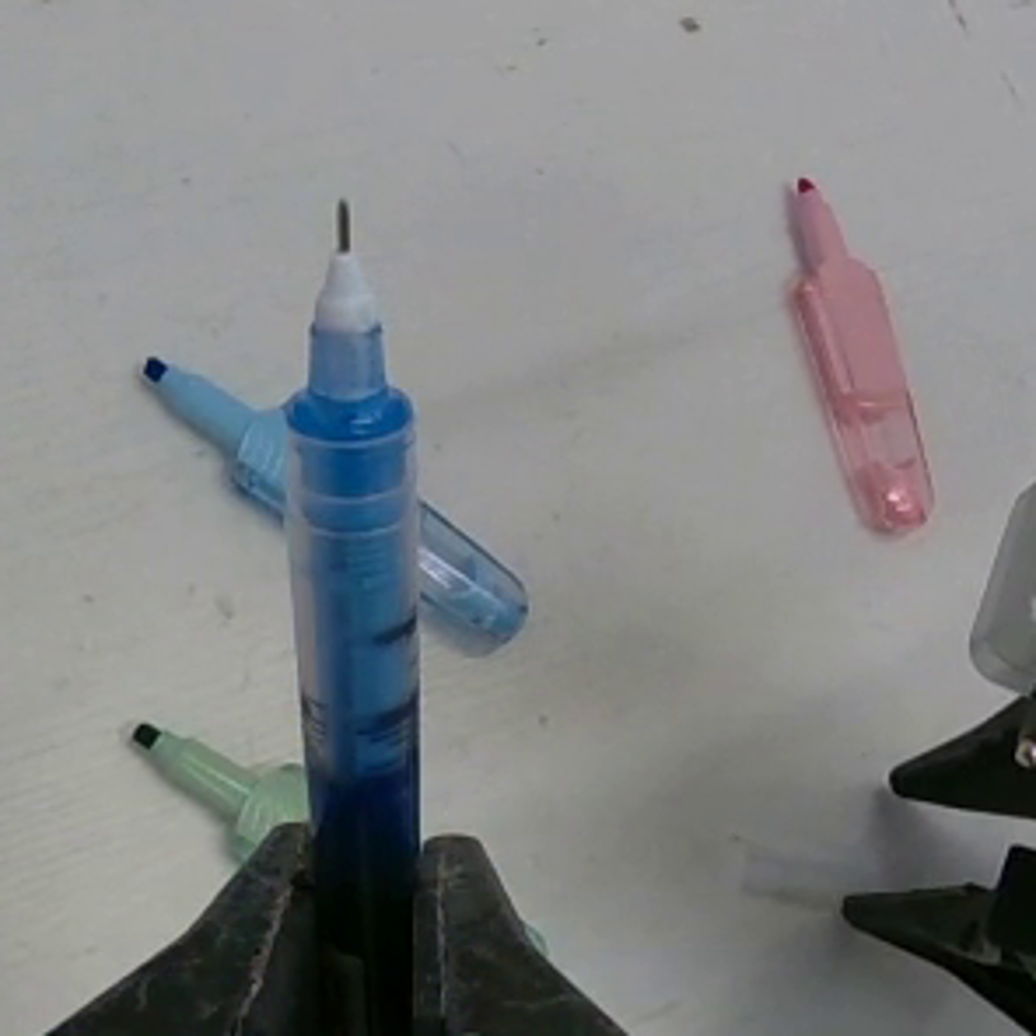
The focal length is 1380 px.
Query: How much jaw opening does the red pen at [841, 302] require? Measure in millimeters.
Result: 26 millimeters
